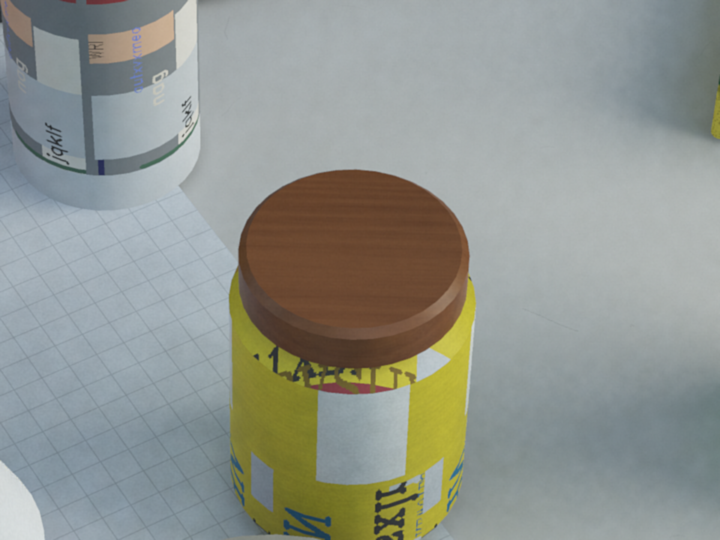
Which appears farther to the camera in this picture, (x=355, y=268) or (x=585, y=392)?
(x=585, y=392)

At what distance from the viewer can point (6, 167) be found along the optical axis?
921 mm

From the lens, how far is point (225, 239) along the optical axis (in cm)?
90.7

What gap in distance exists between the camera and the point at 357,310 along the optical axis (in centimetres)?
76.1

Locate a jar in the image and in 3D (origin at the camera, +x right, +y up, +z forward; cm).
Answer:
(350, 358), at (-0.2, -2.2, 76.2)

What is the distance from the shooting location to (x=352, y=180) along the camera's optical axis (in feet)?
2.594

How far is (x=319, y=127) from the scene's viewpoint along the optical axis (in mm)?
940

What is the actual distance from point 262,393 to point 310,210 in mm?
48

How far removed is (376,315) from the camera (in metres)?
0.760

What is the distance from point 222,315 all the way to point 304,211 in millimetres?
108

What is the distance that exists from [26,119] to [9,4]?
0.042 m

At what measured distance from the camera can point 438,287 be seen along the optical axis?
0.766m

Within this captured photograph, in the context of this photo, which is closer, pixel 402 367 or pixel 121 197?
pixel 402 367

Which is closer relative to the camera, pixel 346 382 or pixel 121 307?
pixel 346 382

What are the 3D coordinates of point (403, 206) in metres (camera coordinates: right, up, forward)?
(0.011, 0.016, 0.785)

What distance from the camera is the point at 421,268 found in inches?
30.34

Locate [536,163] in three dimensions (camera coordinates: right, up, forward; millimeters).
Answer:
(54, 32, 932)

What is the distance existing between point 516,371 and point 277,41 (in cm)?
15.2
